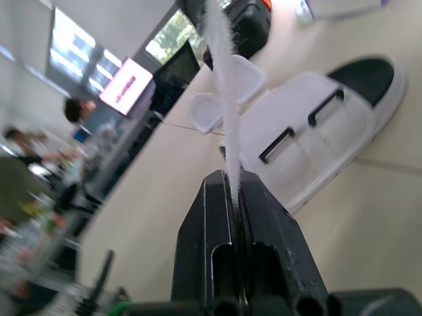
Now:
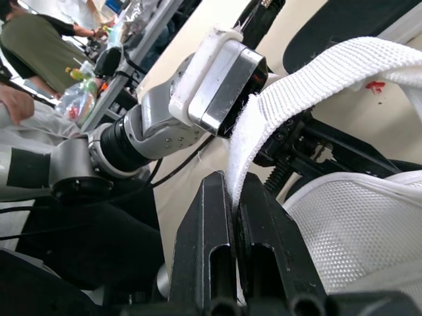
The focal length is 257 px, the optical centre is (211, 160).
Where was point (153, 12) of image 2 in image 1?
[110, 147]
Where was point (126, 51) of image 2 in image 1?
[85, 185]
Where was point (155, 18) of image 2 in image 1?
[113, 155]
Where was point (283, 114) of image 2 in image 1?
moved
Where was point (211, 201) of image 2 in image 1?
on the gripper
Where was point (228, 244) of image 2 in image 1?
on the gripper
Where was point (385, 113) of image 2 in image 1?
out of view
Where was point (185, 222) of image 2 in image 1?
on the gripper
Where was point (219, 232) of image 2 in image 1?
on the gripper
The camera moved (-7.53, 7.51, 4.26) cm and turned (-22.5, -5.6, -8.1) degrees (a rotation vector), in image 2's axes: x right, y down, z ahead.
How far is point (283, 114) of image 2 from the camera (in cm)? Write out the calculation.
Match in image 1: it moved, so can't triangulate
Depth ≈ 7.0 cm
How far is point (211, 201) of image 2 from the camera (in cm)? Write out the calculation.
Match in image 1: it moves with the camera, so can't triangulate
Depth ≈ 7.2 cm
